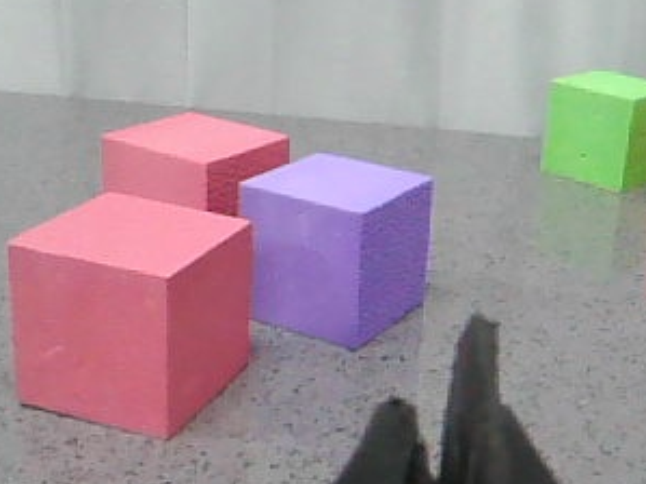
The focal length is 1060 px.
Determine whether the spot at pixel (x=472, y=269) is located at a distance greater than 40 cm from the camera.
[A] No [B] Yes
[B]

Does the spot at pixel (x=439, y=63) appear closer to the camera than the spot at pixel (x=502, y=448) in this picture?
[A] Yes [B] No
[B]

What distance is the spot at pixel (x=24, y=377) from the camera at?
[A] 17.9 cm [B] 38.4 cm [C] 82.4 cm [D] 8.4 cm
[B]

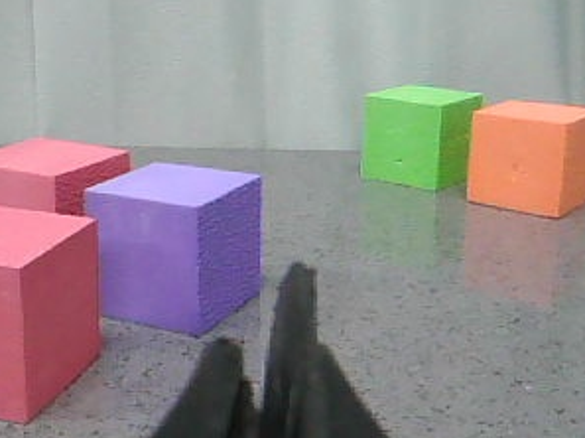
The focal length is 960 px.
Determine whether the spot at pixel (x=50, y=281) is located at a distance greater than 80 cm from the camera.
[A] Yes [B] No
[B]

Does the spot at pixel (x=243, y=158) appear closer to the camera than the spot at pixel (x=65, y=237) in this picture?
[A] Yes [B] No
[B]

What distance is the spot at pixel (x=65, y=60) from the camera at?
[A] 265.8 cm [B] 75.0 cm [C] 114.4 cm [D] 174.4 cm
[B]

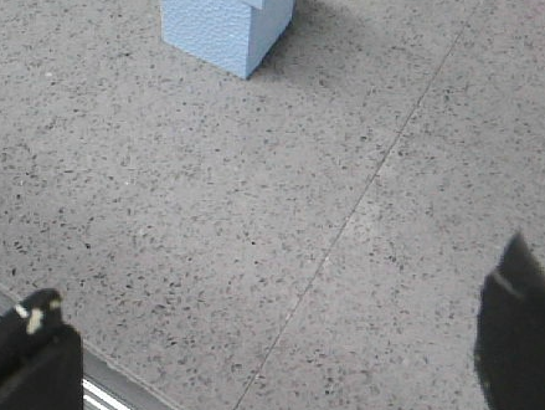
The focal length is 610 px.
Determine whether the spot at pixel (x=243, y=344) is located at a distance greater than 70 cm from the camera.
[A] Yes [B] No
[B]

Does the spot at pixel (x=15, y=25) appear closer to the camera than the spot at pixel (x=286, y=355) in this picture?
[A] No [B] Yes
[A]

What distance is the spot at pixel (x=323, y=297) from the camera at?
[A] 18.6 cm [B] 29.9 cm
[B]

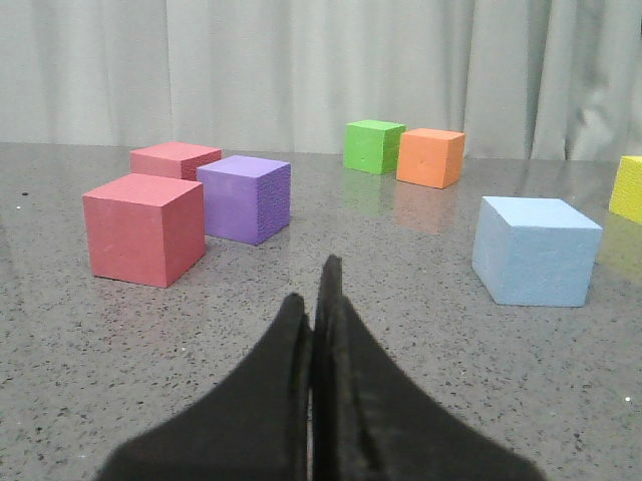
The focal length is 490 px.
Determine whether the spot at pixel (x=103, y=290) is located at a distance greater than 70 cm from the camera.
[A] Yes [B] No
[B]

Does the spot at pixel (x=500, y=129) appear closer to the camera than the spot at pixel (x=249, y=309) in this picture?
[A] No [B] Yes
[A]

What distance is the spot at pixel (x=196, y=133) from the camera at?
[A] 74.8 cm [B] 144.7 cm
[A]

